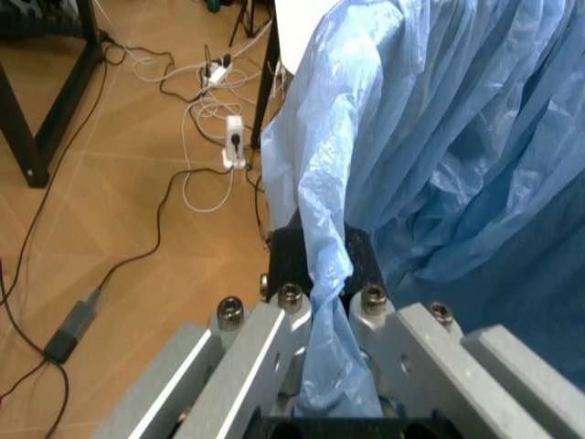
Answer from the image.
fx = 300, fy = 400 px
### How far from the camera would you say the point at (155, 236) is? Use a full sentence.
From the lens, the point at (155, 236) is about 1042 millimeters away.

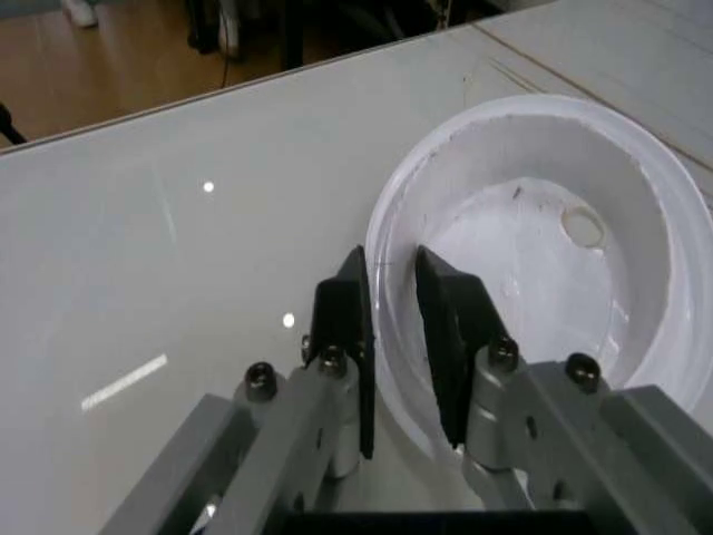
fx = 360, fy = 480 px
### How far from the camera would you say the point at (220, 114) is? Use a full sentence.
From the lens, the point at (220, 114) is about 166 millimeters away.

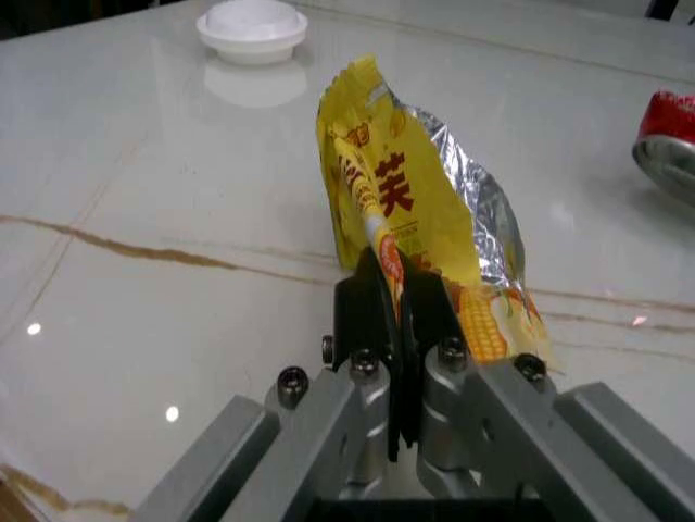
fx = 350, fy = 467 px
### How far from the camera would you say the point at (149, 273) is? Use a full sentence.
From the lens, the point at (149, 273) is about 131 millimeters away.

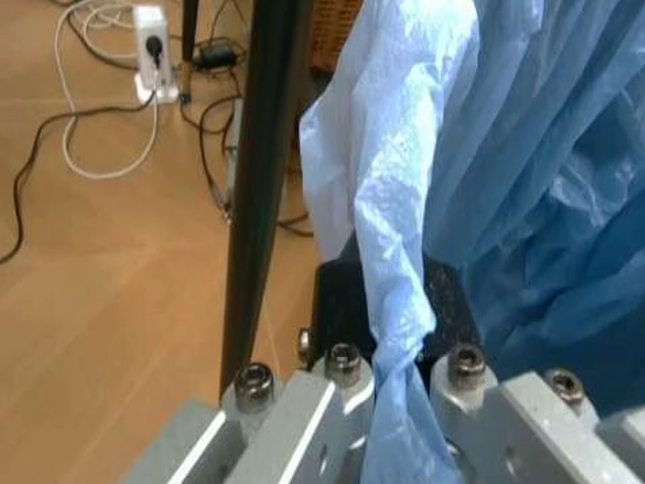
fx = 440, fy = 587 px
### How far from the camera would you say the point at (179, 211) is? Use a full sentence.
From the lens, the point at (179, 211) is about 944 millimeters away.

